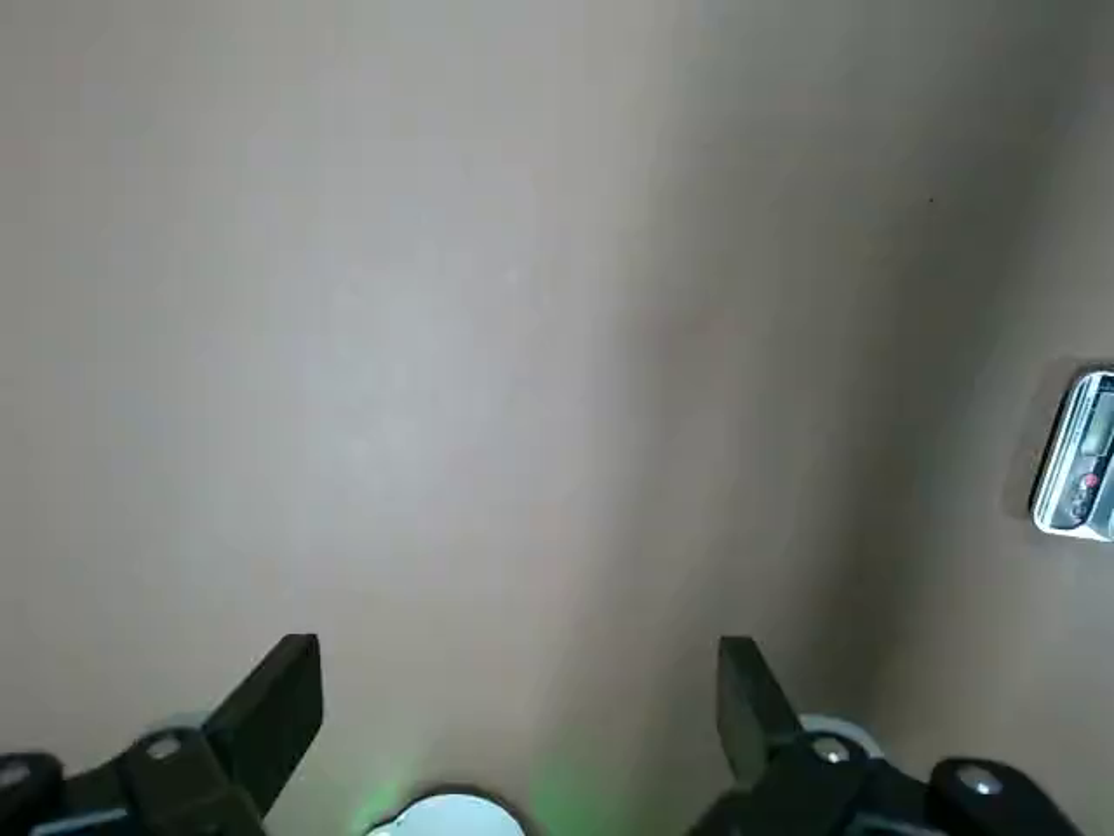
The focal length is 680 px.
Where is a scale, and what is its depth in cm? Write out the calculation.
Pixel: (1083, 455)
Edges: (1070, 385), (1070, 537)
Size in pixels = 537 - 385 = 152 px
Physical size ≈ 13.8 cm
Distance from the camera = focal length × physical size / size in pixels = 680 × 13.8 / 152 = 61.7 cm
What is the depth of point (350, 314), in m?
0.566
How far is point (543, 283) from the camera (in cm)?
56.1
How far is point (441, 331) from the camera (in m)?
0.570
